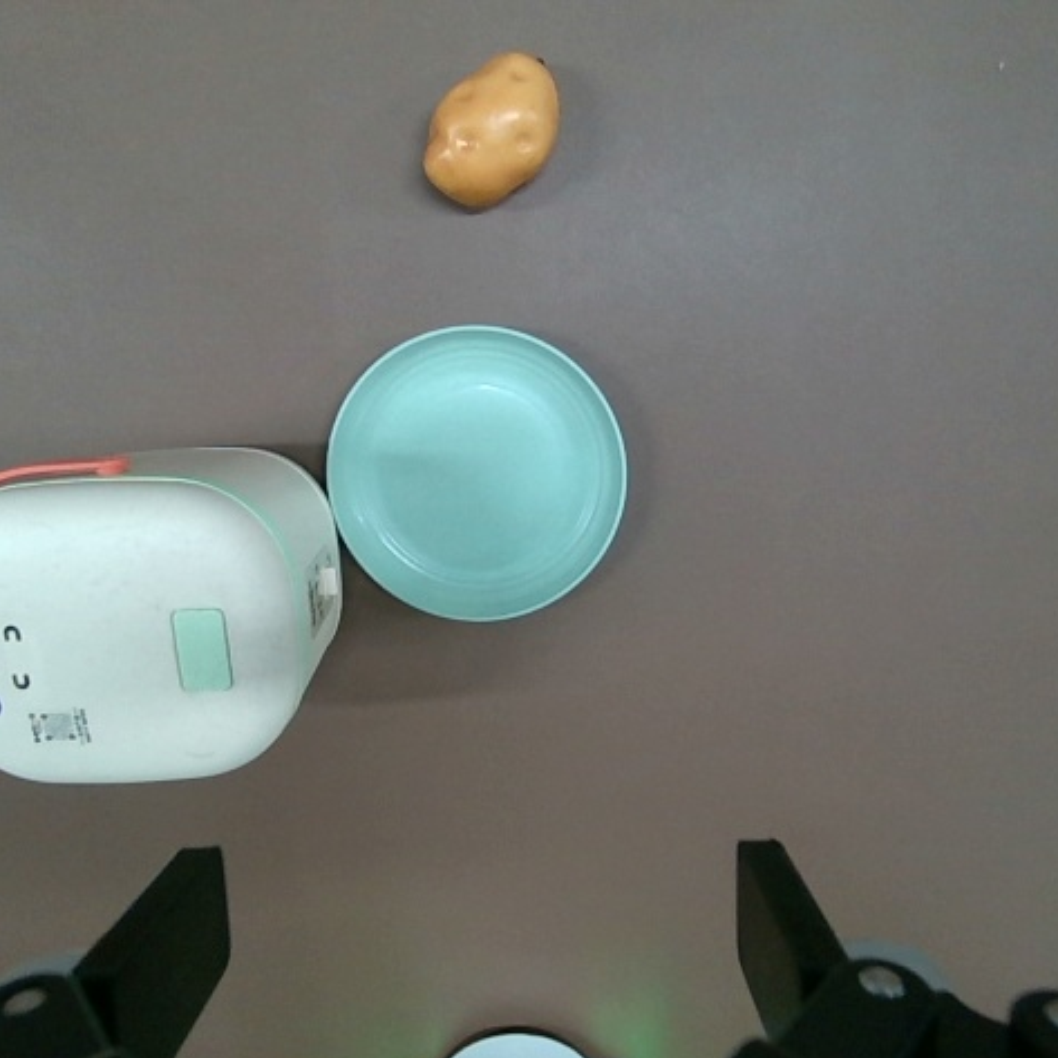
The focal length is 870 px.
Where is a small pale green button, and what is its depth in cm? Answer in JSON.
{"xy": [200, 627], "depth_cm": 42.6}
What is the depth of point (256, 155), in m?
0.543
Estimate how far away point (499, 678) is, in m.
0.632
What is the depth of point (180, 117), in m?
0.537
